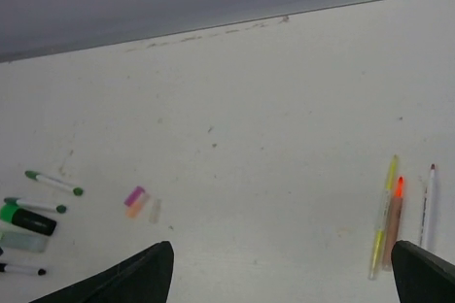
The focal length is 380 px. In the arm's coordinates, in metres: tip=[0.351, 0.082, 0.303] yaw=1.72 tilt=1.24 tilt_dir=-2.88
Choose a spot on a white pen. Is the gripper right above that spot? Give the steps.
White pen: pixel (429, 195)
Going straight down, the gripper lands at: (363, 288)
Offset right in the picture: about 0.078 m
Offset up in the picture: about 0.095 m
Picture right, in the arm's axes = (cos(yaw), sin(yaw)) = (cos(1.72), sin(1.72)) = (-0.149, 0.989)
Picture up, in the arm's axes = (-sin(yaw), cos(yaw)) = (-0.989, -0.149)
Move = offset right * picture right + offset up * picture up = 0.078 * (-0.149, 0.989) + 0.095 * (-0.989, -0.149) = (-0.106, 0.063) m
Goal = tip + move = (0.351, 0.082) + (-0.106, 0.063) = (0.245, 0.145) m
Distance to move = sqrt((-0.106)^2 + 0.063^2) = 0.123 m
Lined up (within 0.02 m)? 0.123 >= 0.02, so no
